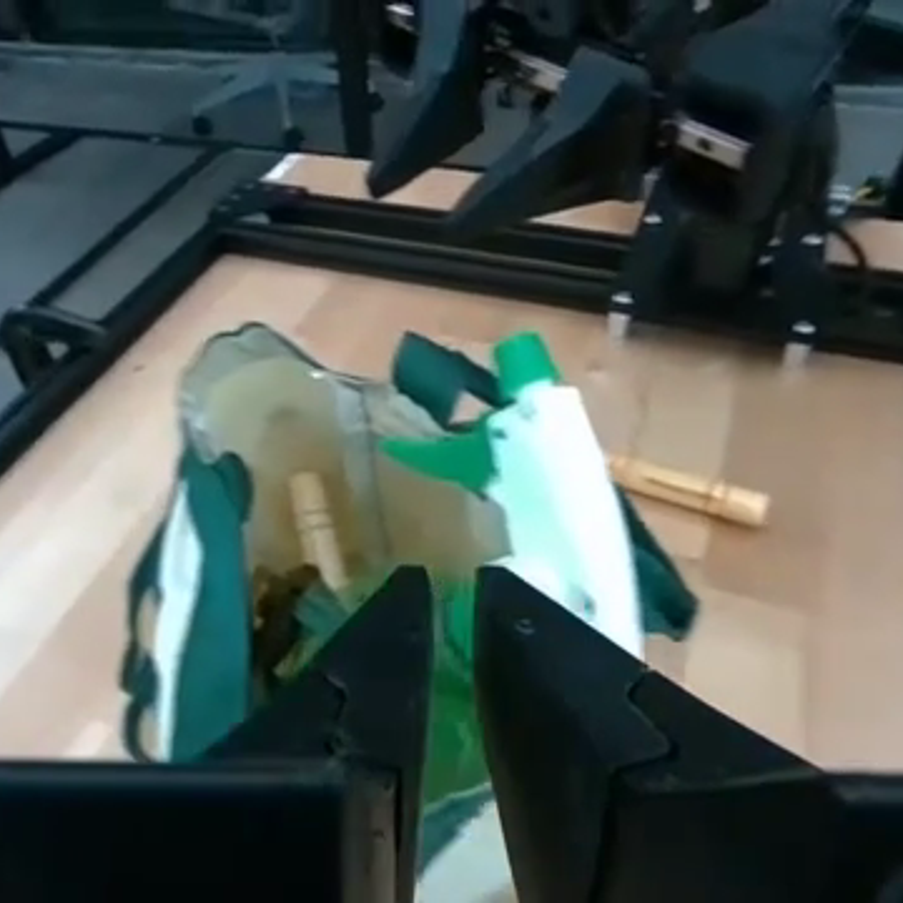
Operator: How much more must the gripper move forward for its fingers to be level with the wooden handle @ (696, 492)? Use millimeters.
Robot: 279 millimeters
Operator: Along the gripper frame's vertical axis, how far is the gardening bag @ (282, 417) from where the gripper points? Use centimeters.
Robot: Down by 4.0 centimeters
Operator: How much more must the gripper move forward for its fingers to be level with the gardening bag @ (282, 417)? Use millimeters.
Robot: 215 millimeters
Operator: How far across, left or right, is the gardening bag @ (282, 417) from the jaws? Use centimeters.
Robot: Left by 4.7 centimeters
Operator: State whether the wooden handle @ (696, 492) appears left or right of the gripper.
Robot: Right
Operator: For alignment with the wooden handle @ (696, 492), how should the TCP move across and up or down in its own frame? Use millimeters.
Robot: Right by 151 millimeters; down by 99 millimeters
